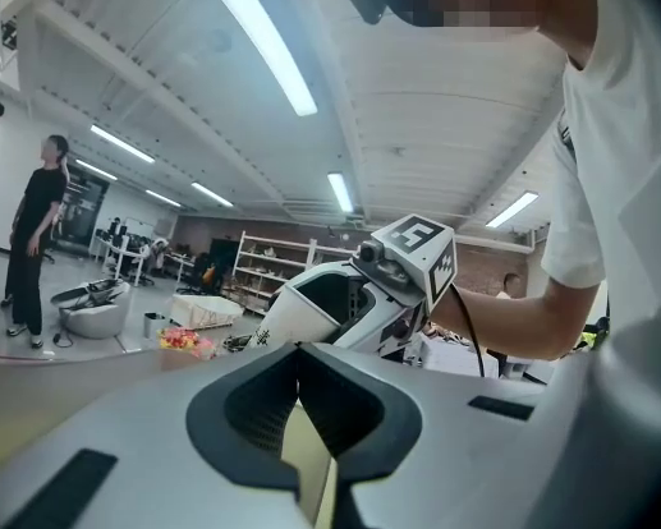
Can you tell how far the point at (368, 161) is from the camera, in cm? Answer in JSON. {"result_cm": 262.8}
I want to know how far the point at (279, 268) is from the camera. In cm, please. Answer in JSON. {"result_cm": 461.8}
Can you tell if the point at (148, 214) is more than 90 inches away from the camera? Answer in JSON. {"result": true}
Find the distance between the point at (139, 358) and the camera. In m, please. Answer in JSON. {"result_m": 0.177}
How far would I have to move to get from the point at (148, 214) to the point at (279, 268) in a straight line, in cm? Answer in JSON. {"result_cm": 423.1}
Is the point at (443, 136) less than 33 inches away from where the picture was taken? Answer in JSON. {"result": false}
